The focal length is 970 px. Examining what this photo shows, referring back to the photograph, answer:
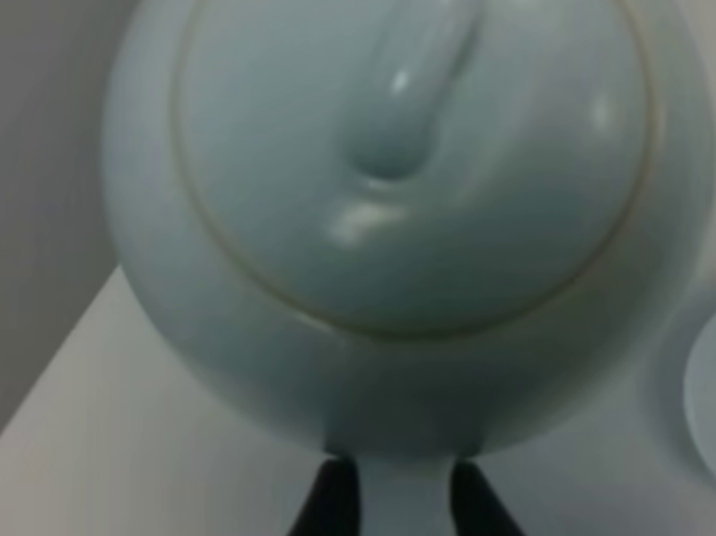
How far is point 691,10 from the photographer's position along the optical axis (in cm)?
30.8

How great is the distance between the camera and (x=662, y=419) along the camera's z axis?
0.899 ft

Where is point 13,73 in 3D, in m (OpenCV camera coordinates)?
(-0.138, -0.078, 0.395)

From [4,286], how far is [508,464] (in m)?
0.199

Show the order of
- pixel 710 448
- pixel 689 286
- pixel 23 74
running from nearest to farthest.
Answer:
pixel 710 448, pixel 689 286, pixel 23 74

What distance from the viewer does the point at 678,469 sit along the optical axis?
26.9cm

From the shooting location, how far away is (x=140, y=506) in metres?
0.306

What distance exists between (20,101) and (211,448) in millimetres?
173

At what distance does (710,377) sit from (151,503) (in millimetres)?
170

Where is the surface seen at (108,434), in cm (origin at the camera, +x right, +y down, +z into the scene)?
(-8.0, 5.3, 31.5)

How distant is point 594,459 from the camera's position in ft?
0.905

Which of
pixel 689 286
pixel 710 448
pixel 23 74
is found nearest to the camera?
pixel 710 448

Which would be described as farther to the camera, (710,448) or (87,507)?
(87,507)

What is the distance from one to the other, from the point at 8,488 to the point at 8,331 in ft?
0.220

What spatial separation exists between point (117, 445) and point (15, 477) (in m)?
0.036

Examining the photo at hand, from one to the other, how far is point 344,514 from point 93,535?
22.6 cm

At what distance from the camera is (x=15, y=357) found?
1.179 ft

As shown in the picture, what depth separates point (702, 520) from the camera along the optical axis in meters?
0.264

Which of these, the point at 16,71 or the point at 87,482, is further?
the point at 16,71

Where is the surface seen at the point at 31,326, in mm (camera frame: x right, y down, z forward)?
(-119, 21, 360)

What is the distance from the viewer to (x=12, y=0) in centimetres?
40.0

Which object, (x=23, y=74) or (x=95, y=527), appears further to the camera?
(x=23, y=74)

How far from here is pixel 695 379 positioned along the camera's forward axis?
241 millimetres
